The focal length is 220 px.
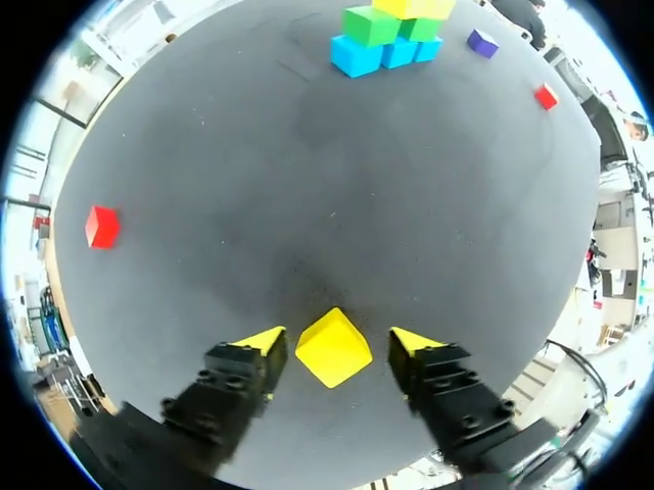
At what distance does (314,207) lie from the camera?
129mm

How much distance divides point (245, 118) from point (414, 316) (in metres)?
0.186

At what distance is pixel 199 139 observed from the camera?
12.9 centimetres

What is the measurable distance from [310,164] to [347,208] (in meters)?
0.038

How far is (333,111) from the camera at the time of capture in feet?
0.436

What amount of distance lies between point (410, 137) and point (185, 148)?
0.175 meters

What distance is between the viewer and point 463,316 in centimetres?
12.9

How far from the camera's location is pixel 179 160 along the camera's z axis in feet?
0.418

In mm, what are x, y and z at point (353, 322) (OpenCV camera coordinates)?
(10, 45, 127)

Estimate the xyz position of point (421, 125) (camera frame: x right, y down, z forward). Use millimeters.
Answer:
(64, -95, 134)

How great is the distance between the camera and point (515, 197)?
0.441 feet

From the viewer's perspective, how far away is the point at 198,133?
129 millimetres

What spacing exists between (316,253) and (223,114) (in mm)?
136

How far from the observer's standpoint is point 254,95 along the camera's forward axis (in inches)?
5.19
